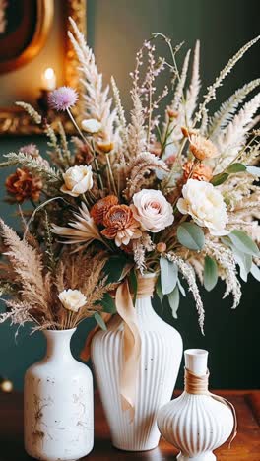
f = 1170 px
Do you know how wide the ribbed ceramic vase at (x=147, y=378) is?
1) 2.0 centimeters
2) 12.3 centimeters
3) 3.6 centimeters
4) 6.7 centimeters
2)
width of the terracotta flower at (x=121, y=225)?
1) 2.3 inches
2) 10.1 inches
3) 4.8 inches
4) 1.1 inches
1)
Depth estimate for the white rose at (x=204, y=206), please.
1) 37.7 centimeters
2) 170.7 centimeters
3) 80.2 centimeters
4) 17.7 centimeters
2)
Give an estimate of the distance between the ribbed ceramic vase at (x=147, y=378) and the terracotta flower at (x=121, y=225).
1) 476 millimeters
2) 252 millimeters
2)
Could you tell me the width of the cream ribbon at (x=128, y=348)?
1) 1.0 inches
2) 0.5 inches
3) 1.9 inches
1)
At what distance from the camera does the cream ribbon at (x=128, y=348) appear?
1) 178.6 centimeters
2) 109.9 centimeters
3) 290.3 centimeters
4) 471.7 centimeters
1)
